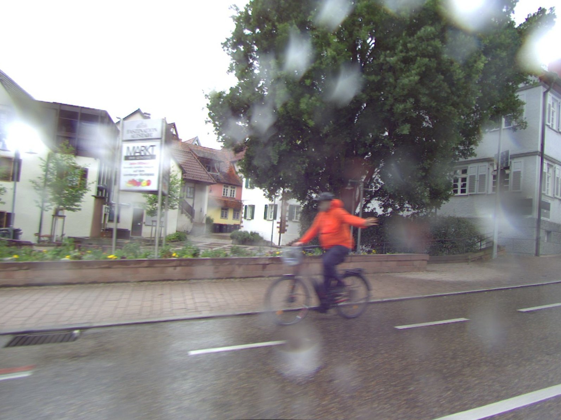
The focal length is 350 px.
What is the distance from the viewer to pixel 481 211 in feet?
54.5

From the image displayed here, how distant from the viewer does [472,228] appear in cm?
1390

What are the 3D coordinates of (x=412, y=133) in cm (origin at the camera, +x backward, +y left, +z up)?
(-1124, -425, 238)

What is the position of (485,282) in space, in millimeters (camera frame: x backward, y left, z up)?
(-8579, -5016, -1704)

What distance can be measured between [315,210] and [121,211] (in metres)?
20.1

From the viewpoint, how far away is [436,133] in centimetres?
1104

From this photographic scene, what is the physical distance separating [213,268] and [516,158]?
576 inches

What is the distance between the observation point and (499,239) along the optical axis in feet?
52.0

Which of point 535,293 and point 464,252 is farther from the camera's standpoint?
point 535,293

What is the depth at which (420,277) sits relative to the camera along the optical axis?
871 centimetres

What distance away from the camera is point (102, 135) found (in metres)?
22.7

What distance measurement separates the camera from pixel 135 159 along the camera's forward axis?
8820 millimetres

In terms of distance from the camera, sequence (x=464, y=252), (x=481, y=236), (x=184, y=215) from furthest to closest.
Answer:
(x=184, y=215), (x=481, y=236), (x=464, y=252)

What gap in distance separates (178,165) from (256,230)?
910cm

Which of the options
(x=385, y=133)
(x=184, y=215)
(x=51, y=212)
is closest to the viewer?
(x=385, y=133)

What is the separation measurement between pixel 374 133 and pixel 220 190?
32923mm

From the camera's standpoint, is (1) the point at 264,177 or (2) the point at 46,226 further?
(2) the point at 46,226

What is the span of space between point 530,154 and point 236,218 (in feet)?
105

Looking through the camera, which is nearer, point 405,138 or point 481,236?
point 405,138

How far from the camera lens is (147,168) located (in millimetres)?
8693

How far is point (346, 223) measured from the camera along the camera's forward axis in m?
5.67

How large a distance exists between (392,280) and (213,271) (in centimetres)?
429

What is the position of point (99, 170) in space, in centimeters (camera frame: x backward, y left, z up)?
(-2281, 1216, 252)
